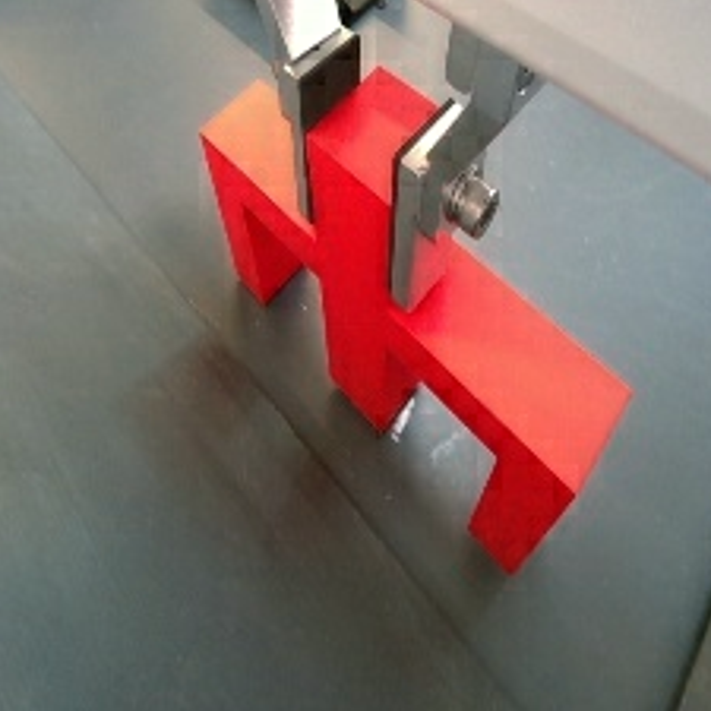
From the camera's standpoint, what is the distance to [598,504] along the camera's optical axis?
0.664 ft

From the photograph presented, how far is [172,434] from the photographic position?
16.1 centimetres

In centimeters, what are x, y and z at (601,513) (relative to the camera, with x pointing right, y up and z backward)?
(9.9, -4.8, -20.1)

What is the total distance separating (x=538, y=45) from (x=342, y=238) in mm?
93

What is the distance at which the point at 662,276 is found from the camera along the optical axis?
0.244 meters

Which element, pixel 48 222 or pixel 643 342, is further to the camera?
pixel 643 342

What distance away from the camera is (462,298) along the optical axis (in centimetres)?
15.8

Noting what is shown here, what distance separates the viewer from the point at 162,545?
5.19 inches

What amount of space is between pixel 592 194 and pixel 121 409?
9.48 inches

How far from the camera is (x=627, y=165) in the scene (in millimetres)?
271

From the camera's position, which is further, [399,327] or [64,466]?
[399,327]

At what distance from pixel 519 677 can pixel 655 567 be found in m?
0.064

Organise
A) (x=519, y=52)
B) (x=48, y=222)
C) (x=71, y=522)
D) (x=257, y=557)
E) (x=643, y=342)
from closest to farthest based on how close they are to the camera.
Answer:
(x=519, y=52)
(x=71, y=522)
(x=257, y=557)
(x=48, y=222)
(x=643, y=342)

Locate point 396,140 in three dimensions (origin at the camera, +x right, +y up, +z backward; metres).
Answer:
(0.012, 0.046, -0.138)

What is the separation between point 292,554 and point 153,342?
0.085m

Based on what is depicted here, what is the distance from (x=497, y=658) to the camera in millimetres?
181

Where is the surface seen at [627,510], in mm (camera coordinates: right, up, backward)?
(109, -47, -201)

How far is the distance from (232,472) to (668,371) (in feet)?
0.634

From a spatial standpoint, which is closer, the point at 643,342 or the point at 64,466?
the point at 64,466

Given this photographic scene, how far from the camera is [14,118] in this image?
0.251 m

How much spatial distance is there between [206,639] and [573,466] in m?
0.101

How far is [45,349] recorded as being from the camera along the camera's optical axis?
156 mm

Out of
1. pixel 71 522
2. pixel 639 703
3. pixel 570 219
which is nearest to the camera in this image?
pixel 71 522
